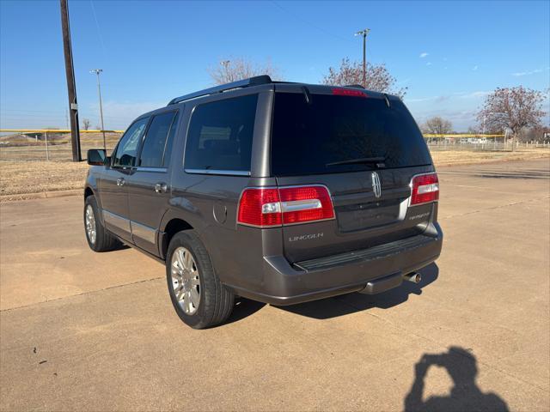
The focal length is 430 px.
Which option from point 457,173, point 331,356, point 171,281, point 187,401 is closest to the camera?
point 187,401

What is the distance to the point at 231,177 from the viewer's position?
3031mm

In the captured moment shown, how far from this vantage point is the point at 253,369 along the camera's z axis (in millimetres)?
2994

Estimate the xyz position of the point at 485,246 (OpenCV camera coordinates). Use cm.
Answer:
(301, 58, 614)

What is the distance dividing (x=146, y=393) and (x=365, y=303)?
222 cm

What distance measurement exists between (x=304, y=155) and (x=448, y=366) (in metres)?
1.79

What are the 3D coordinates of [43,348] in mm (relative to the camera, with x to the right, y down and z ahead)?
(-1790, 1099, 3312)

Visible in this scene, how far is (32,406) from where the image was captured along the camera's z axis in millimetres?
2605

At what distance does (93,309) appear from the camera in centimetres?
402

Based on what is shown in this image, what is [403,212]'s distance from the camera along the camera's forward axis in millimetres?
3467

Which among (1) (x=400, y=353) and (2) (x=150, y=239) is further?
(2) (x=150, y=239)

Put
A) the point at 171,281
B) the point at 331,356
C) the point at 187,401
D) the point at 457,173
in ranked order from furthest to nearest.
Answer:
the point at 457,173 → the point at 171,281 → the point at 331,356 → the point at 187,401

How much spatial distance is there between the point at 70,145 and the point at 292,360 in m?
45.7

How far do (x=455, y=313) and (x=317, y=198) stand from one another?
1995 millimetres

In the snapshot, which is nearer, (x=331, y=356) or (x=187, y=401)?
(x=187, y=401)

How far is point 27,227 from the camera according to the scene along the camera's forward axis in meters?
7.52

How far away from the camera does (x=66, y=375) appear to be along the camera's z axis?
116 inches

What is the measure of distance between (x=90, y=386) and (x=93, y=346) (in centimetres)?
57

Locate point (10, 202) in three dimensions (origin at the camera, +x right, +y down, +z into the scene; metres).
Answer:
(-6.28, -0.07, 10.19)

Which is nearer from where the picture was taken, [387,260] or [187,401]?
[187,401]

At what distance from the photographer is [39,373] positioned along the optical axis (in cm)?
296

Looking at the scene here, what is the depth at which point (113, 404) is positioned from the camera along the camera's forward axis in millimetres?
2621

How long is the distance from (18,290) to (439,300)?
4.31 meters
